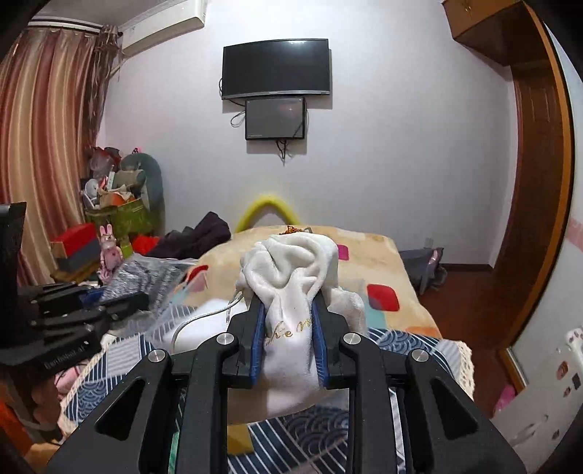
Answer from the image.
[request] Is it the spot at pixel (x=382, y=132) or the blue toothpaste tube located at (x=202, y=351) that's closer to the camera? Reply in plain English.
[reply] I can't answer that: there isn't a blue toothpaste tube in the photo.
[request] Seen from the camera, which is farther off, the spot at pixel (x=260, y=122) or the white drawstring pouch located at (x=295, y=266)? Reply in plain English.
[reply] The spot at pixel (x=260, y=122) is more distant.
